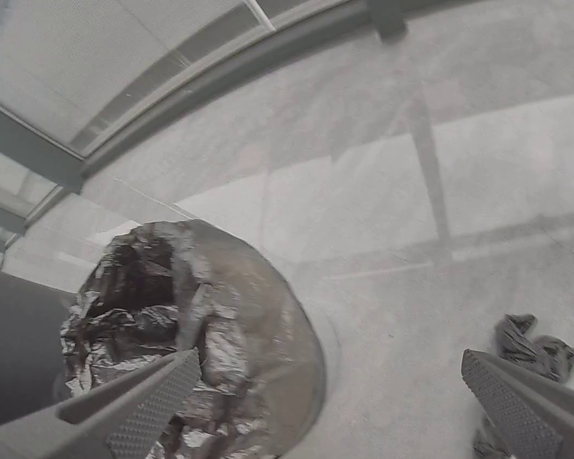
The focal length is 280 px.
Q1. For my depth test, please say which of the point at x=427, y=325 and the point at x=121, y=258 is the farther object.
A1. I'd go with the point at x=427, y=325.

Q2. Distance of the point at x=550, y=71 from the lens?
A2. 28.1 cm.

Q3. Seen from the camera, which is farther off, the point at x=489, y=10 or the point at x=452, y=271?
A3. Probably the point at x=489, y=10.

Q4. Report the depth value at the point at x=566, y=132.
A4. Depth: 25.2 cm.

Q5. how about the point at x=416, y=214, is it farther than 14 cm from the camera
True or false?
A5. True.

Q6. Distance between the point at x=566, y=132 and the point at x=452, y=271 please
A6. The distance is about 26.1 cm.

